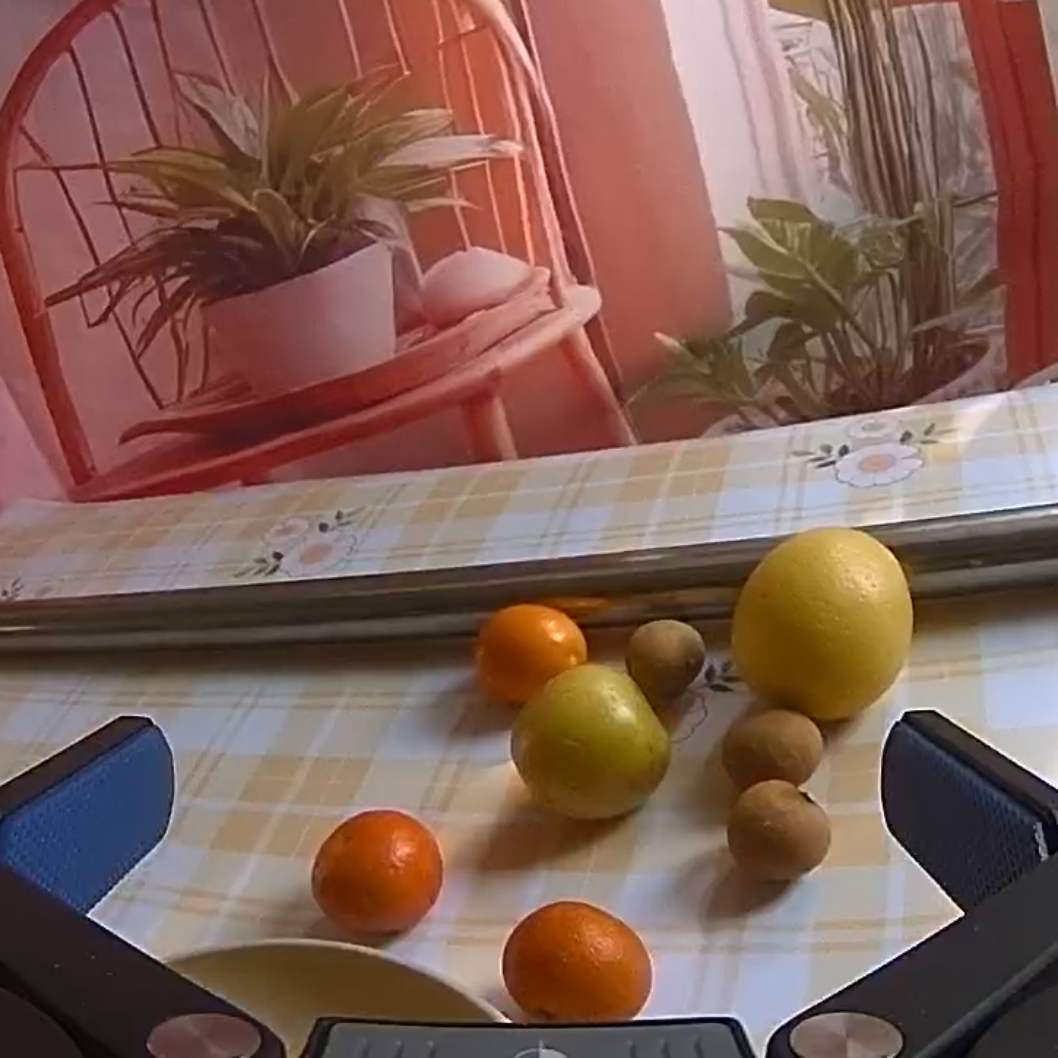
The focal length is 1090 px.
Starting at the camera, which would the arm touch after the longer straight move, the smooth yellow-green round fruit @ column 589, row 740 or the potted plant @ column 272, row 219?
the potted plant
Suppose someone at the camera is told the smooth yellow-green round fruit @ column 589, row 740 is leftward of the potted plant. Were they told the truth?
no
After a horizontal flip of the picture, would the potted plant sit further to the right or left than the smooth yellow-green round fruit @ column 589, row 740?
right
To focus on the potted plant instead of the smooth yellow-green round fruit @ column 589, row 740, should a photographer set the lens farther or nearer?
farther
